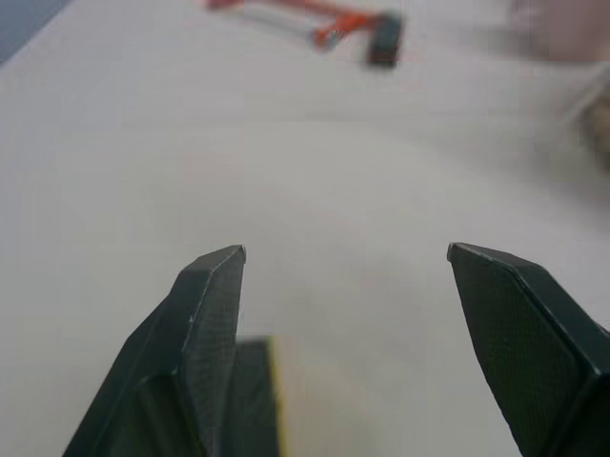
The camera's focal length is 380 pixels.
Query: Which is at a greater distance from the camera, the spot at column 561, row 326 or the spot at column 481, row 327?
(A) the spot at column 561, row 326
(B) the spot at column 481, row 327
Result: (B) the spot at column 481, row 327
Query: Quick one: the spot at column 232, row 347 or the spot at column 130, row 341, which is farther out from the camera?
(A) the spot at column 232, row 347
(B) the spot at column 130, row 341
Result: (A) the spot at column 232, row 347
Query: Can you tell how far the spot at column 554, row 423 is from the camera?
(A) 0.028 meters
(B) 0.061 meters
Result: (B) 0.061 meters
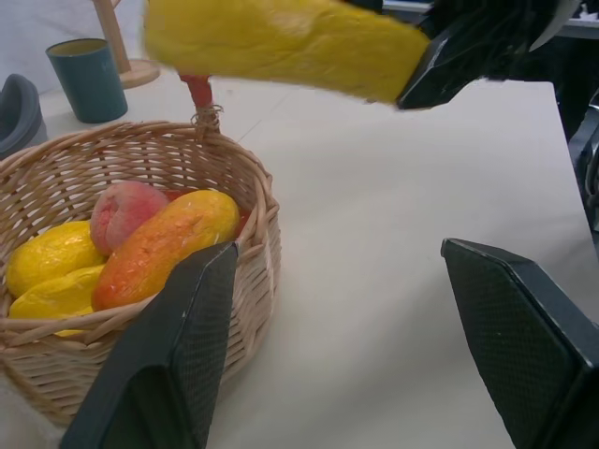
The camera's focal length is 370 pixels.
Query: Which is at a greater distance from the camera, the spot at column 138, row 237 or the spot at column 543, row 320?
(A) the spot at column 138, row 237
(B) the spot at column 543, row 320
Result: (A) the spot at column 138, row 237
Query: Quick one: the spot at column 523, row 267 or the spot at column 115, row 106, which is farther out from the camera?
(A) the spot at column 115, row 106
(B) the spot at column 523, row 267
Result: (A) the spot at column 115, row 106
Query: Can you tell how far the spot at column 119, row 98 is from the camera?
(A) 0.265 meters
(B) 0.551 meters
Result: (B) 0.551 meters
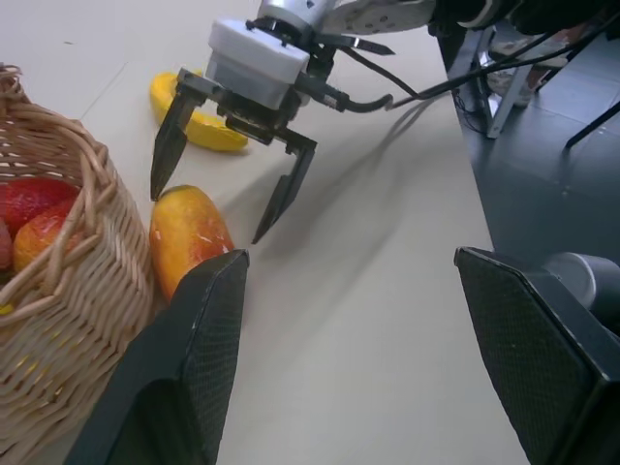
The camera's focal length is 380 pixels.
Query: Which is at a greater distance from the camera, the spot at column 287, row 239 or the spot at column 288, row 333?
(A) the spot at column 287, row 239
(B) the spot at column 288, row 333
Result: (A) the spot at column 287, row 239
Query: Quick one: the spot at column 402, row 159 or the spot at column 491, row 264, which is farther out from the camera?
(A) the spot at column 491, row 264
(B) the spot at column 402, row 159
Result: (B) the spot at column 402, row 159
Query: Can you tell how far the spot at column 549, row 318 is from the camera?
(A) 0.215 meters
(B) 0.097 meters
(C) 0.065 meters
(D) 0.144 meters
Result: (C) 0.065 meters
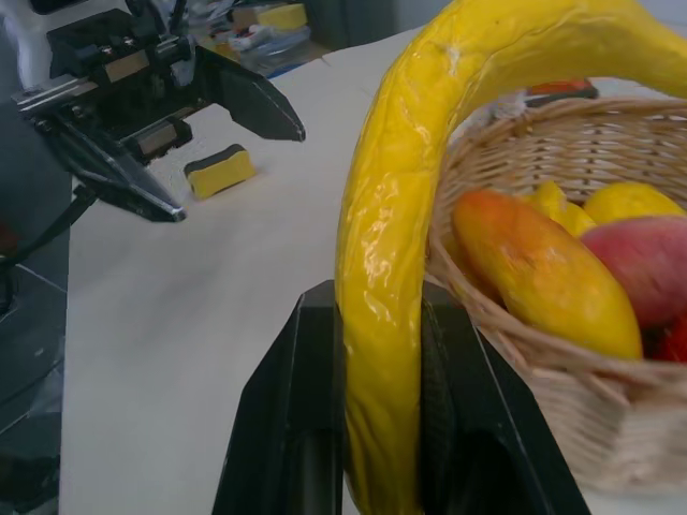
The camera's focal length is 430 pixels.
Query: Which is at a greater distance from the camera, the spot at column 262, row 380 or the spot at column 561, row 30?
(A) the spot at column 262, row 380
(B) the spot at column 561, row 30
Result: (B) the spot at column 561, row 30
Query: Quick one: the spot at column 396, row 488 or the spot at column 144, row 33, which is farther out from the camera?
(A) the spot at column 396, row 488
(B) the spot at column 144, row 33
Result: (B) the spot at column 144, row 33
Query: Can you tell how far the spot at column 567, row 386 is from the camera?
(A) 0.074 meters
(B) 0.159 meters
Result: (B) 0.159 meters
